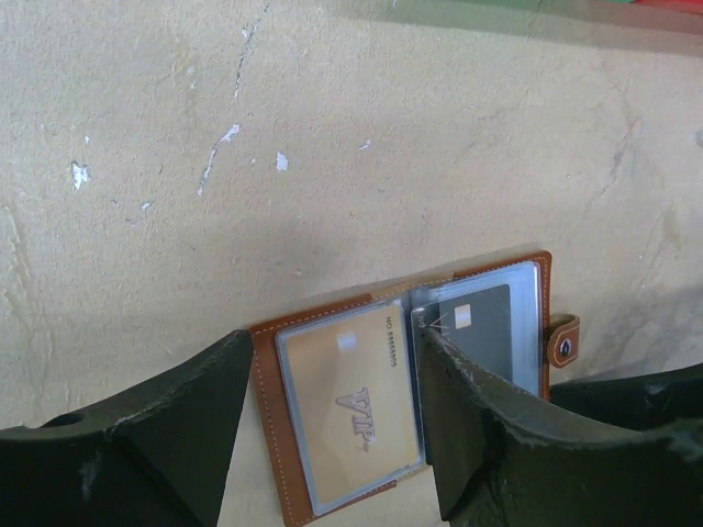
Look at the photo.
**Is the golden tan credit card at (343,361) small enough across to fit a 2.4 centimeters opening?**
no

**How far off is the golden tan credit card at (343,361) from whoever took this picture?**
The golden tan credit card at (343,361) lies at roughly 189 millimeters from the camera.

